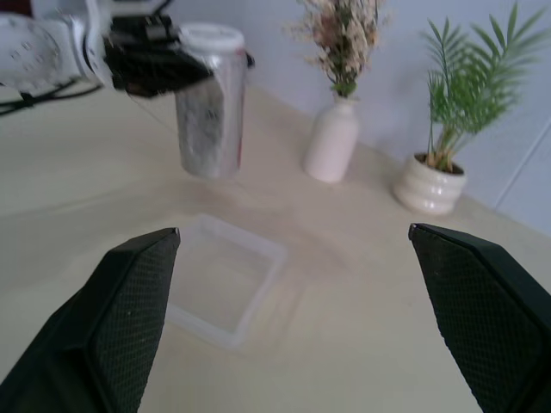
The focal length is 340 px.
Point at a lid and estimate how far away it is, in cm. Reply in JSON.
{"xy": [211, 38], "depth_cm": 27.8}
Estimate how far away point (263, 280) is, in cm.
35.0
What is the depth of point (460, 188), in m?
0.542
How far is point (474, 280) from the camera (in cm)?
7.2
